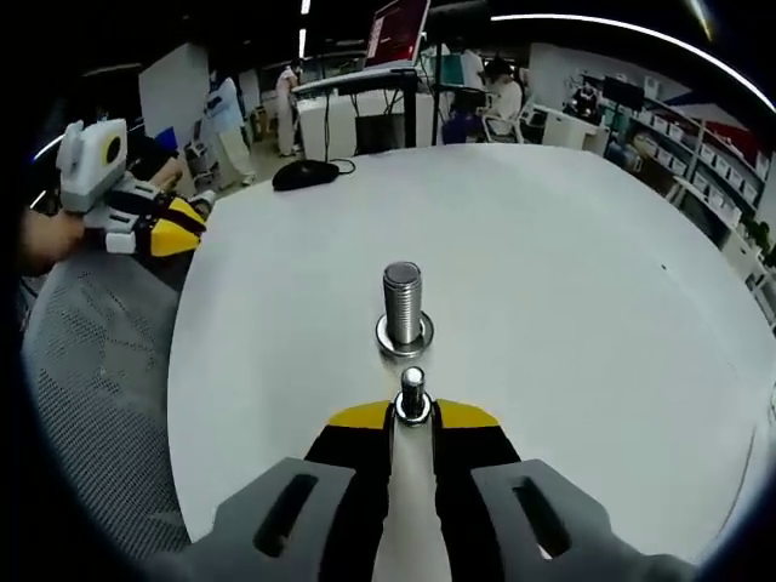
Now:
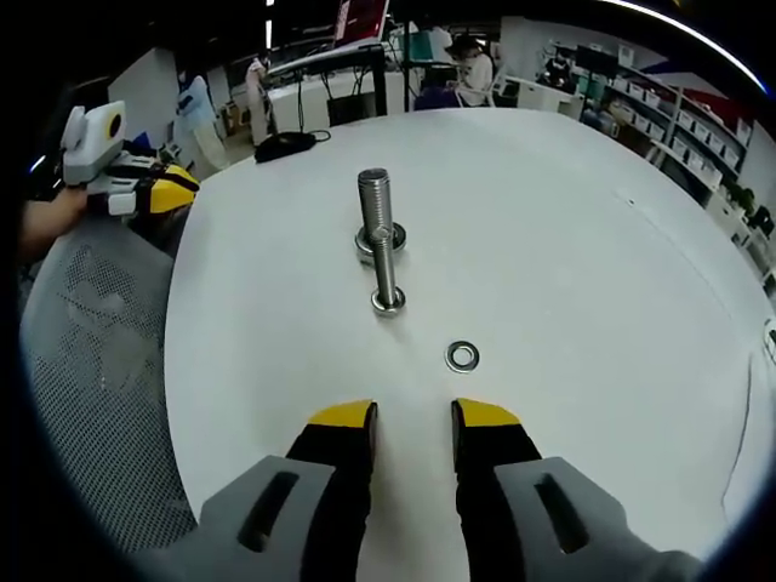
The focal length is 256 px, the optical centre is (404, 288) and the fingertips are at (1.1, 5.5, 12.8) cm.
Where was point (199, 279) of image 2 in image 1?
[207, 310]
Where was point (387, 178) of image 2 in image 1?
[419, 281]
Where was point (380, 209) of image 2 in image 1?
[408, 310]
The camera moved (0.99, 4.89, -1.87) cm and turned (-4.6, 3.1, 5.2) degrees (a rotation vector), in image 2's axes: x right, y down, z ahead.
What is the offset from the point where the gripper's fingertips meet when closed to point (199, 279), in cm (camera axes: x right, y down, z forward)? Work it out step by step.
In image 1: (207, 310)
Lens distortion: too large to triangulate
Depth ≈ 18.3 cm
Right of the camera ≈ -19.2 cm
Down from the camera ≈ -0.8 cm
Offset = (right, down, depth) − fingertips = (-19.2, -0.8, 18.3) − (1.1, 5.5, 12.8) = (-20.3, -6.3, 5.5) cm
Would the fingertips close on that exact spot? no
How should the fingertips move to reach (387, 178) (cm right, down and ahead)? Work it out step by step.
In image 1: (419, 281)
Lens distortion: too large to triangulate
Depth ≈ 13.8 cm
Right of the camera ≈ -1.0 cm
Down from the camera ≈ -6.3 cm
Offset = (right, down, depth) − fingertips = (-1.0, -6.3, 13.8) − (1.1, 5.5, 12.8) = (-2.1, -11.8, 1.0) cm
Would the fingertips close on that exact spot? no
